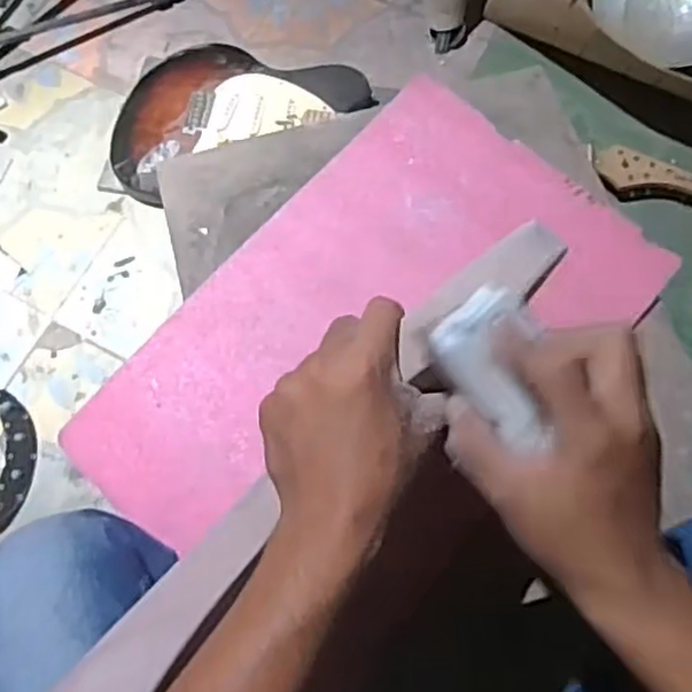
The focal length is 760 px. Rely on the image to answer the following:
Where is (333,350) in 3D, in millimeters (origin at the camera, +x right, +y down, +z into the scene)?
(-8, -2, 430)

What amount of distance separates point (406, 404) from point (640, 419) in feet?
0.399

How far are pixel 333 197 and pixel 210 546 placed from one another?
425mm

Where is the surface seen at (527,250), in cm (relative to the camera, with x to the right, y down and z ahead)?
(11.0, -6.2, 46.8)

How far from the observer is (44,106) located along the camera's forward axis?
4.212 feet

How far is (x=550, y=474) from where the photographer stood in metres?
0.384

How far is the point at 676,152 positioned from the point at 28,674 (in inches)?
45.48

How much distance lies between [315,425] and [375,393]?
0.037 m

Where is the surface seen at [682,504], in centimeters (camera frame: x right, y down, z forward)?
(28.8, 12.7, 70.1)

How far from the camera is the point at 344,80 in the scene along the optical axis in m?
1.269

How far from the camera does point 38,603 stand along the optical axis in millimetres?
528

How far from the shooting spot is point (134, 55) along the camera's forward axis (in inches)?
51.65

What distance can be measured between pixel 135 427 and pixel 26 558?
0.201 m

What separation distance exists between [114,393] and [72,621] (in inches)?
10.13

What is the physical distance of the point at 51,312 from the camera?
1.183 m

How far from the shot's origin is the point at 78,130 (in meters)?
1.269

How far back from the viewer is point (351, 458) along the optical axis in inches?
16.70

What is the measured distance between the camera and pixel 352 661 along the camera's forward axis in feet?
2.944
